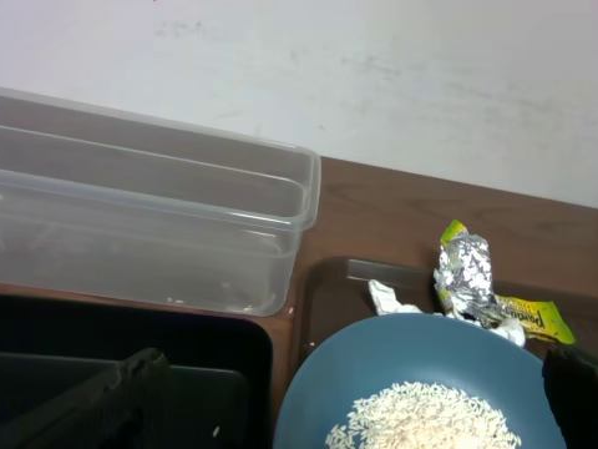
**Should the hand be moved left or right to match up with the foil wrapper located at <465, 276>?**
right

**How far is the foil wrapper located at <465, 276> beyond where the jaws currently end, along the gripper axis?**
9.3 in

**Work out how far the gripper fingertips are from the light-blue bowl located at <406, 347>.**
8.0 in

